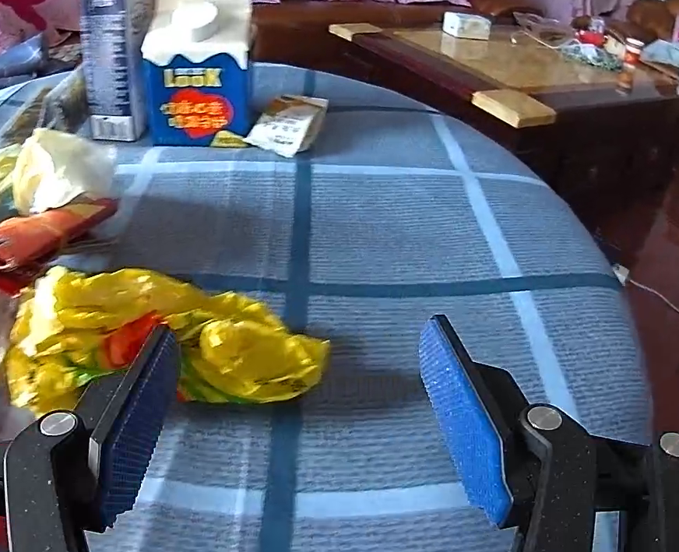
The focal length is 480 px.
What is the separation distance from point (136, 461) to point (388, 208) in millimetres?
214

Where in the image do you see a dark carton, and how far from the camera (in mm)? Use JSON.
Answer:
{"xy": [114, 47], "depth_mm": 276}

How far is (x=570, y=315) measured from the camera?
0.207 meters

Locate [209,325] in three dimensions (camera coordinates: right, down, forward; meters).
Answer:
(-0.042, 0.017, 0.154)

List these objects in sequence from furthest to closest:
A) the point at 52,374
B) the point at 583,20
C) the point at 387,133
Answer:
the point at 583,20
the point at 387,133
the point at 52,374

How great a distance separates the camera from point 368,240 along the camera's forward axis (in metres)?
0.250

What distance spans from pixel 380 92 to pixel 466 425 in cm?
36.8

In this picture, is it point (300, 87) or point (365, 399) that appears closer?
point (365, 399)

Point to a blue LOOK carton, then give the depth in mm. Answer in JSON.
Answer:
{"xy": [196, 78], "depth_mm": 293}

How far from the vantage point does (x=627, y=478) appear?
2.70 inches

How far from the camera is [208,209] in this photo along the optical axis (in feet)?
0.858

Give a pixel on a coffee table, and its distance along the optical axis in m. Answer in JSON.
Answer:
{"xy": [519, 62], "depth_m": 1.217}

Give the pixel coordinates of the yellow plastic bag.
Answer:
[177,342]

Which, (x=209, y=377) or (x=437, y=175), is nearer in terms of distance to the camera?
(x=209, y=377)

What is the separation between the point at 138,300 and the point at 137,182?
14.9 centimetres

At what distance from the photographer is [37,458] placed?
6.3 cm

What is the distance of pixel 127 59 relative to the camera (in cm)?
28.2

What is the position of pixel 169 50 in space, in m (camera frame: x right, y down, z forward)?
(-0.111, -0.146, 0.276)

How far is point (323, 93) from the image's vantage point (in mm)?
392

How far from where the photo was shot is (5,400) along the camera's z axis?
154mm

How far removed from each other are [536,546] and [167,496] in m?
0.125
